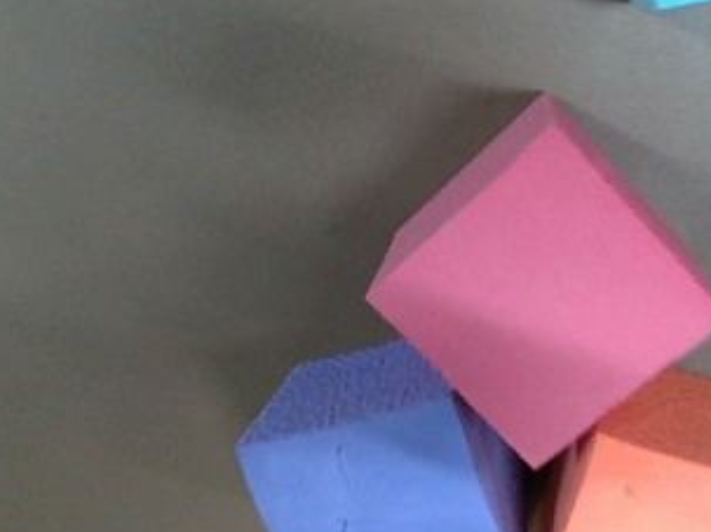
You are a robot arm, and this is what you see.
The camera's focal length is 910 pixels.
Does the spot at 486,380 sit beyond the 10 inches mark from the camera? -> Nope.
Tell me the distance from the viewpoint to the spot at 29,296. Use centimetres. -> About 30 centimetres from the camera.
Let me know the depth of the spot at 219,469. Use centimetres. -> Estimated at 30 centimetres.
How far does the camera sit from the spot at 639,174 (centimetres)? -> Its depth is about 25 centimetres.
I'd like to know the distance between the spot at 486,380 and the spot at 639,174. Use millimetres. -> The distance is about 81 millimetres.
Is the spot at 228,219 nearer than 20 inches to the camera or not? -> Yep.
